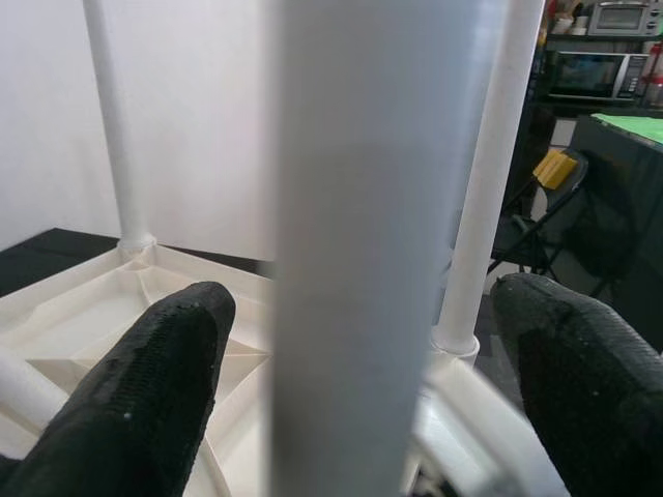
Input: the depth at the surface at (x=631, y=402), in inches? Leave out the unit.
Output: 2.4
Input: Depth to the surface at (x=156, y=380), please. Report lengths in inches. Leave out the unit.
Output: 2.6
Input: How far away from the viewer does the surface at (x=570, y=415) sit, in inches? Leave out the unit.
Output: 2.7
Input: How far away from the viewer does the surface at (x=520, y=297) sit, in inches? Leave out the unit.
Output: 3.5
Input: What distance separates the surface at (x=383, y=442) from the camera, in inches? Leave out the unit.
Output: 3.2
